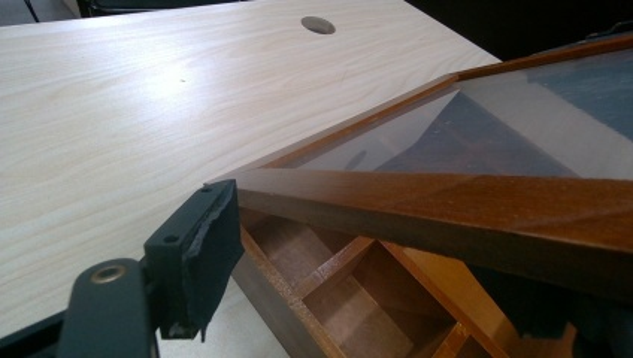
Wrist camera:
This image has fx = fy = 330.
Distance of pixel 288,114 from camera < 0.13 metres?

No

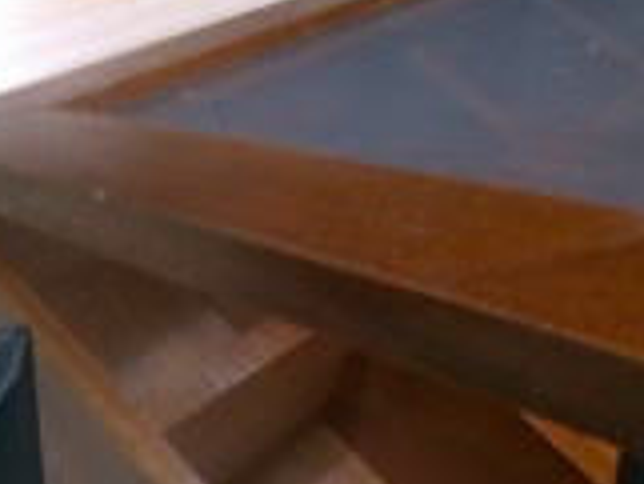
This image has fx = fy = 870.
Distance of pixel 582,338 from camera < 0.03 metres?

No

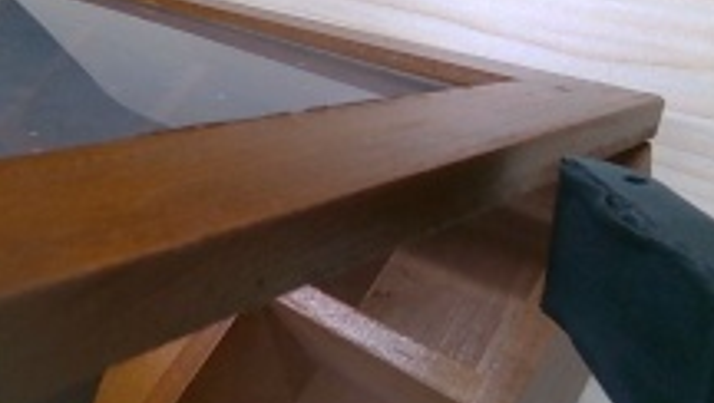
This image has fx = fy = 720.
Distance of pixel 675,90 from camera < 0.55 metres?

Yes

